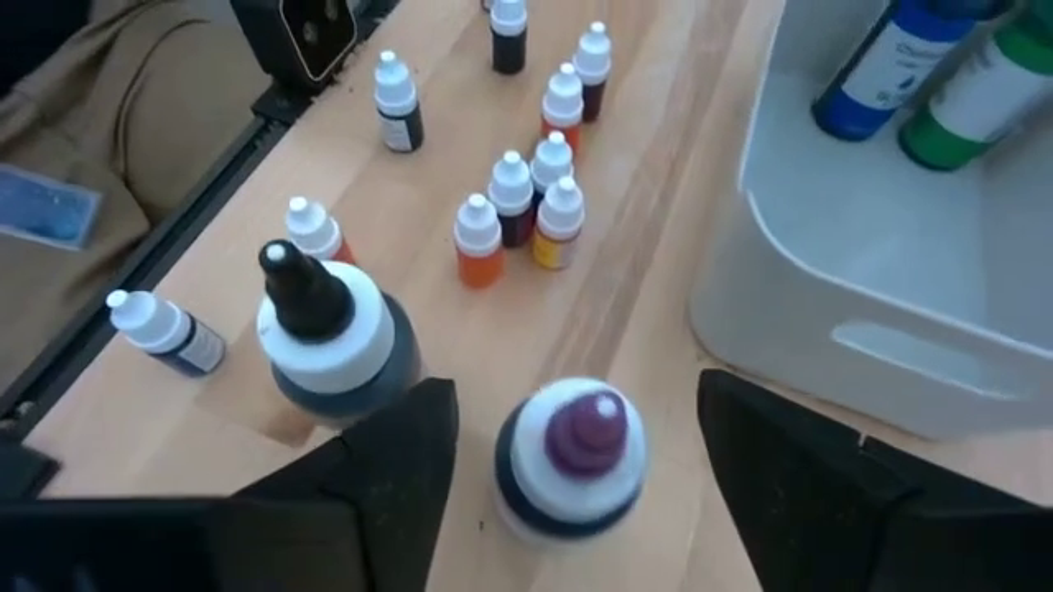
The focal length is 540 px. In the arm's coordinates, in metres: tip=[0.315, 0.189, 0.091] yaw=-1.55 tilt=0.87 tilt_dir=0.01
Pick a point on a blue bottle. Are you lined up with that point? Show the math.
Blue bottle: at (890, 66)
Going straight down, the gripper lands at: (581, 388)
Gap right in the picture ~ 0.145 m
Gap up in the picture ~ 0.164 m
Picture right, in the arm's axes = (cos(yaw), sin(yaw)) = (cos(-1.55), sin(-1.55)) = (0.021, -1.000)
Picture up, in the arm's axes = (-sin(yaw), cos(yaw)) = (1.000, 0.021)
Move = gap right * picture right + gap up * picture up = 0.145 * (0.021, -1.000) + 0.164 * (1.000, 0.021) = (0.167, -0.142) m
New position = tip + move = (0.315, 0.189) + (0.167, -0.142) = (0.482, 0.047) m
Length of the move = sqrt(0.167**2 + (-0.142)**2) = 0.219 m
Lined up (within 0.02 m)? 0.219 >= 0.02, so no
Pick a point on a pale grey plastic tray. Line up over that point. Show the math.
Pale grey plastic tray: at (790, 313)
Going straight down, the gripper lands at: (581, 388)
Gap right in the picture ~ 0.072 m
Gap up in the picture ~ 0.042 m
Picture right, in the arm's axes = (cos(yaw), sin(yaw)) = (cos(-1.55), sin(-1.55)) = (0.021, -1.000)
Picture up, in the arm's axes = (-sin(yaw), cos(yaw)) = (1.000, 0.021)
Move = gap right * picture right + gap up * picture up = 0.072 * (0.021, -1.000) + 0.042 * (1.000, 0.021) = (0.044, -0.071) m
New position = tip + move = (0.315, 0.189) + (0.044, -0.071) = (0.359, 0.118) m
Length of the move = sqrt(0.044**2 + (-0.071)**2) = 0.084 m
Already lined up (within 0.02 m)? 0.084 >= 0.02, so no
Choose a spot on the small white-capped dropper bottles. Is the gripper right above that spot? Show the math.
Small white-capped dropper bottles: at (525, 208)
Going straight down, the gripper lands at: (581, 388)
Gap right in the picture ~ -0.012 m
Gap up in the picture ~ 0.097 m
Picture right, in the arm's axes = (cos(yaw), sin(yaw)) = (cos(-1.55), sin(-1.55)) = (0.021, -1.000)
Picture up, in the arm's axes = (-sin(yaw), cos(yaw)) = (1.000, 0.021)
Move = gap right * picture right + gap up * picture up = -0.012 * (0.021, -1.000) + 0.097 * (1.000, 0.021) = (0.097, 0.014) m
New position = tip + move = (0.315, 0.189) + (0.097, 0.014) = (0.412, 0.203) m
Length of the move = sqrt(0.097**2 + 0.014**2) = 0.098 m
Lined up (within 0.02 m)? 0.098 >= 0.02, so no
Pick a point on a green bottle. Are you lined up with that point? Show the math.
Green bottle: at (979, 91)
Going straight down, the gripper lands at: (581, 388)
Gap right in the picture ~ 0.183 m
Gap up in the picture ~ 0.153 m
Picture right, in the arm's axes = (cos(yaw), sin(yaw)) = (cos(-1.55), sin(-1.55)) = (0.021, -1.000)
Picture up, in the arm's axes = (-sin(yaw), cos(yaw)) = (1.000, 0.021)
Move = gap right * picture right + gap up * picture up = 0.183 * (0.021, -1.000) + 0.153 * (1.000, 0.021) = (0.157, -0.180) m
New position = tip + move = (0.315, 0.189) + (0.157, -0.180) = (0.472, 0.009) m
Length of the move = sqrt(0.157**2 + (-0.180)**2) = 0.239 m
Lined up (within 0.02 m)? 0.239 >= 0.02, so no
